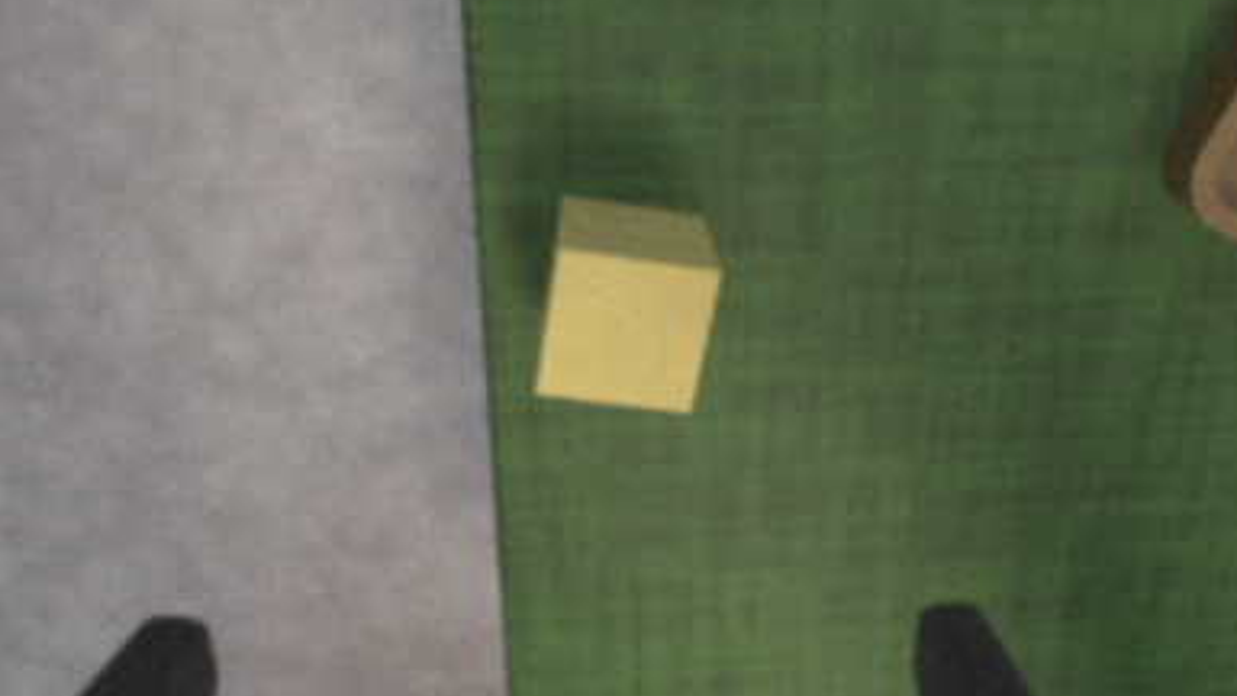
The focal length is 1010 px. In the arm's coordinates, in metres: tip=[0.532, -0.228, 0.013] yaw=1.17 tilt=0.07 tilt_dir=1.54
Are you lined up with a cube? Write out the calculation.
Cube: pixel (626, 304)
Where the gripper would land: (573, 276)
Offset right in the picture ~ 0.011 m
Offset up in the picture ~ -0.007 m
Picture right, in the arm's axes = (cos(yaw), sin(yaw)) = (cos(1.17), sin(1.17)) = (0.390, 0.921)
Picture up, in the arm's axes = (-sin(yaw), cos(yaw)) = (-0.921, 0.390)
Move = offset right * picture right + offset up * picture up = 0.011 * (0.390, 0.921) + (-0.007) * (-0.921, 0.390) = (0.011, 0.007) m
New position = tip + move = (0.532, -0.228) + (0.011, 0.007) = (0.543, -0.221) m
Length of the move = sqrt(0.011**2 + 0.007**2) = 0.013 m
Lined up (within 0.02 m)? 0.013 < 0.02, so yes
